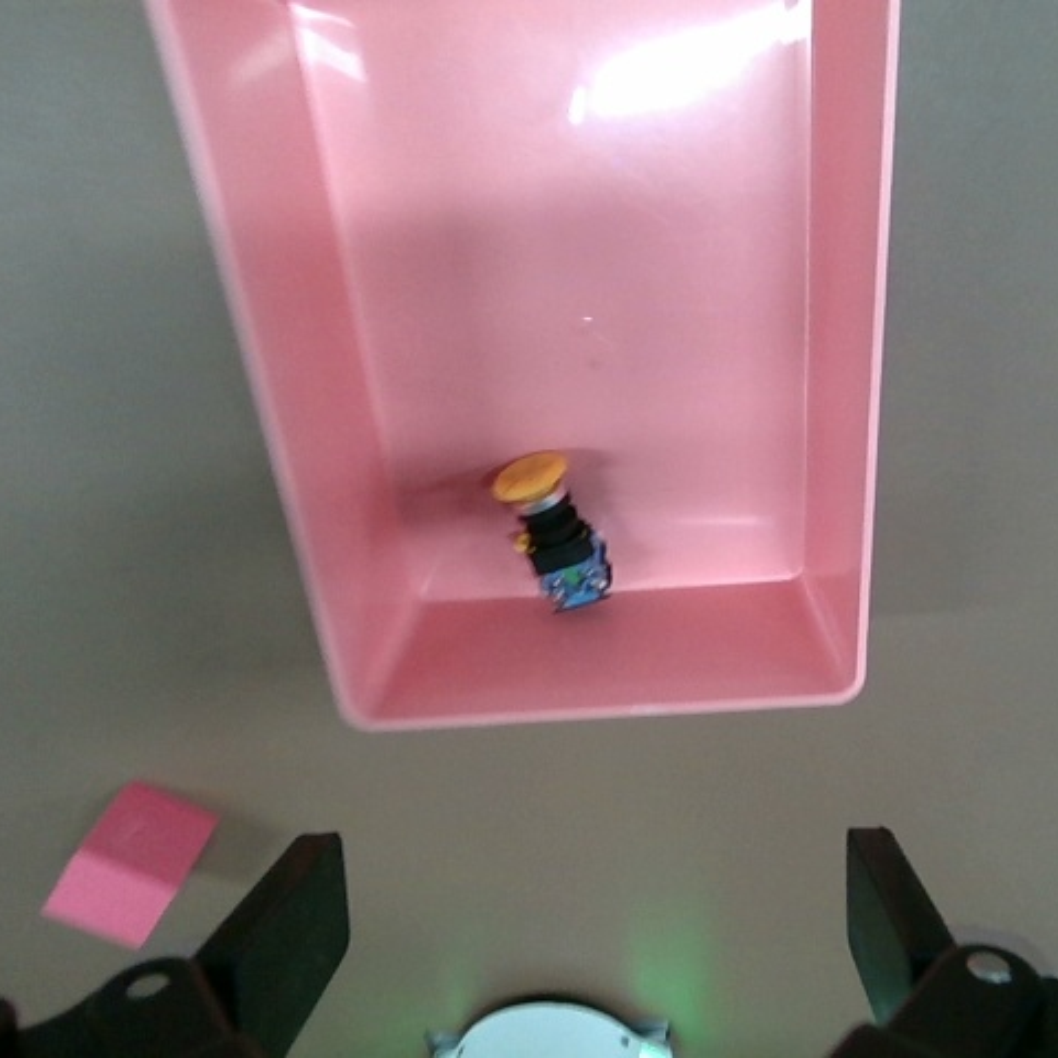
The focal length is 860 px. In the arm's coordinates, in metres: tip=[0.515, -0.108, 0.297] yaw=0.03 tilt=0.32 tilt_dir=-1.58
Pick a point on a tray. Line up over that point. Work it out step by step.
Tray: pixel (847, 331)
Where the gripper would land: (633, 401)
Gap right in the picture ≈ 0.091 m
Gap up in the picture ≈ 0.048 m
Picture right, in the arm's axes = (cos(yaw), sin(yaw)) = (cos(0.03), sin(0.03)) = (1.000, 0.030)
Picture up, in the arm's axes = (-sin(yaw), cos(yaw)) = (-0.030, 1.000)
Move = gap right × picture right + gap up × picture up = 0.091 × (1.000, 0.030) + 0.048 × (-0.030, 1.000) = (0.090, 0.051) m
Goal = tip + move = (0.515, -0.108) + (0.090, 0.051) = (0.605, -0.057) m
Length of the move = √(0.090² + 0.051²) = 0.103 m
Already lined up (within 0.02 m)? 0.103 ≥ 0.02, so no
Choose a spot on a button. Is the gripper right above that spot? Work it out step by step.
Button: pixel (549, 530)
Where the gripper would land: (633, 401)
Gap right in the picture ≈ -0.043 m
Gap up in the picture ≈ -0.059 m
Picture right, in the arm's axes = (cos(yaw), sin(yaw)) = (cos(0.03), sin(0.03)) = (1.000, 0.030)
Picture up, in the arm's axes = (-sin(yaw), cos(yaw)) = (-0.030, 1.000)
Move = gap right × picture right + gap up × picture up = -0.043 × (1.000, 0.030) + (-0.059) × (-0.030, 1.000) = (-0.041, -0.060) m
Goal = tip + move = (0.515, -0.108) + (-0.041, -0.060) = (0.474, -0.168) m
Length of the move = √((-0.041)² + (-0.060)²) = 0.073 m
Lined up (within 0.02 m)? 0.073 ≥ 0.02, so no
